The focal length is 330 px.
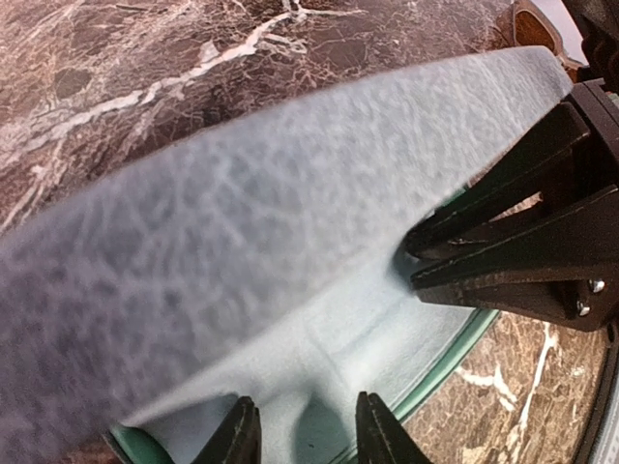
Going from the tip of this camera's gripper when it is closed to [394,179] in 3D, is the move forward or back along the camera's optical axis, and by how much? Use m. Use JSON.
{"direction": "back", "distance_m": 0.062}

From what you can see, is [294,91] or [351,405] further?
[294,91]

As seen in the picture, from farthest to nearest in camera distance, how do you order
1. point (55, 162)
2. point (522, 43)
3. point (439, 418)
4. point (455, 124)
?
point (522, 43) → point (439, 418) → point (55, 162) → point (455, 124)

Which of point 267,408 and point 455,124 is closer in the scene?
point 455,124

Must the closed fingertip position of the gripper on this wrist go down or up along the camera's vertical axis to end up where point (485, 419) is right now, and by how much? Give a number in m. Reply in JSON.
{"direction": "down", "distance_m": 0.037}

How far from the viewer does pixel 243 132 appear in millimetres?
26

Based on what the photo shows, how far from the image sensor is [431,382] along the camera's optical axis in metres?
0.109

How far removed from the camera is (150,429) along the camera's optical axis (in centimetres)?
8.3

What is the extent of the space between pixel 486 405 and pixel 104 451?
162 mm

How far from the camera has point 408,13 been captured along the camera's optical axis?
18.1cm

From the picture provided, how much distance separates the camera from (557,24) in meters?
0.314

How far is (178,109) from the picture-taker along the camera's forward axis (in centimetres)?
11.3

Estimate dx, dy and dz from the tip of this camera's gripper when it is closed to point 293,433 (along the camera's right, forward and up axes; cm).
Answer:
(-0.5, 0.3, -1.1)

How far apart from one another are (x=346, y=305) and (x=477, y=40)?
0.770ft

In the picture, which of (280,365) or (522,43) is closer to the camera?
(280,365)

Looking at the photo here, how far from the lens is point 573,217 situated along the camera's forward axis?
71mm

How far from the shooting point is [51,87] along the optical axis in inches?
3.82

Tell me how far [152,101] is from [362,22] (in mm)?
125

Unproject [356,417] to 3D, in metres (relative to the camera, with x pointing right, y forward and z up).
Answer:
(0.019, 0.099, -0.062)

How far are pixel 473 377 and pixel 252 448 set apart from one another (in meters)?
0.106

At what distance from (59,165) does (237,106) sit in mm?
71

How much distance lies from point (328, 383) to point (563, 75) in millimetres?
122

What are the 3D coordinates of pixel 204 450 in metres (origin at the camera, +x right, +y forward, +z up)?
(-0.022, 0.062, -0.049)

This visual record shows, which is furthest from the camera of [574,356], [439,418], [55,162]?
[574,356]

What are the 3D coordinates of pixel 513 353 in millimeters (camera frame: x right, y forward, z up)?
(111, 142, -63)

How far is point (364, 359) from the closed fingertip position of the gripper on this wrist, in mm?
28

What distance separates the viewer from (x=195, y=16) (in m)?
0.126
